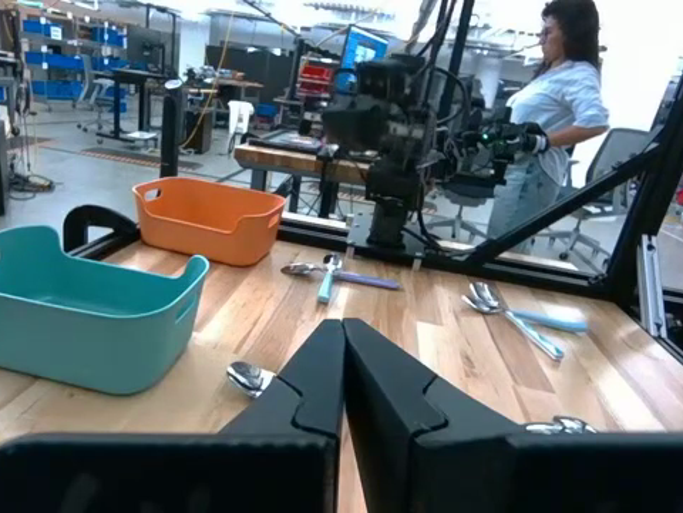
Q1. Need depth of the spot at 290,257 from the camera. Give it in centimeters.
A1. 70.0

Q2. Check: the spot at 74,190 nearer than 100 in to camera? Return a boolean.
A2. false

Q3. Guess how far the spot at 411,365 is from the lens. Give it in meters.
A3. 0.080

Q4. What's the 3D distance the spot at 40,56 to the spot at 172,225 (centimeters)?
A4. 506.5

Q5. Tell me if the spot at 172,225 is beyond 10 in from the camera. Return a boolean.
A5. true

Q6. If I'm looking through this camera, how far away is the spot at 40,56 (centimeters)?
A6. 435.2

